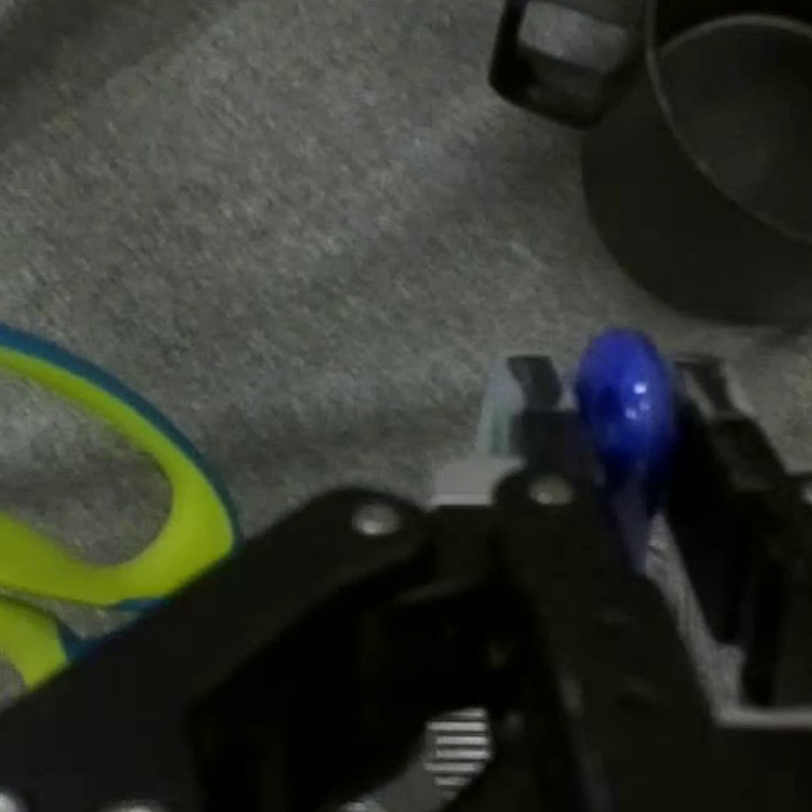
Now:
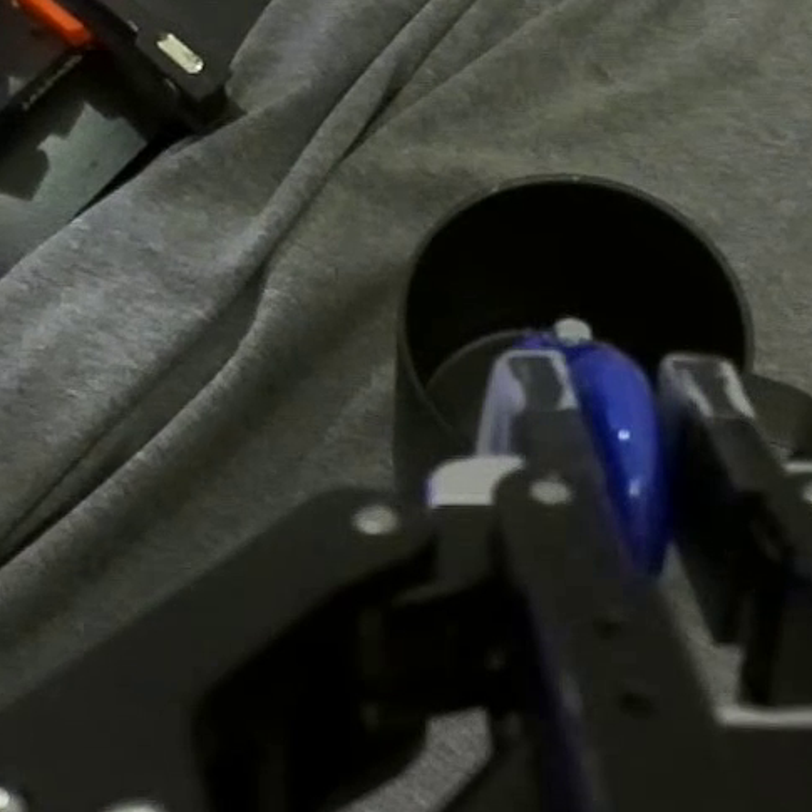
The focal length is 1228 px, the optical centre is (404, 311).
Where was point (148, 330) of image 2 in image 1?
out of view
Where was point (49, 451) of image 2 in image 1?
out of view
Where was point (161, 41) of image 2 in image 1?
out of view
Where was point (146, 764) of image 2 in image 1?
on the gripper
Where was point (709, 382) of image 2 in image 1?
on the gripper
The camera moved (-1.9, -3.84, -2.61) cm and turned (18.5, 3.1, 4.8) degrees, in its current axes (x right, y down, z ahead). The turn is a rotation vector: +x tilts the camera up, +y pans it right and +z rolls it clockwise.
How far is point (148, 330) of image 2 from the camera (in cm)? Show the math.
Same point in image 1: out of view, so can't triangulate
Depth ≈ 37.1 cm
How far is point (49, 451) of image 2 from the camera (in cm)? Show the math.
Same point in image 1: out of view, so can't triangulate
Depth ≈ 35.2 cm
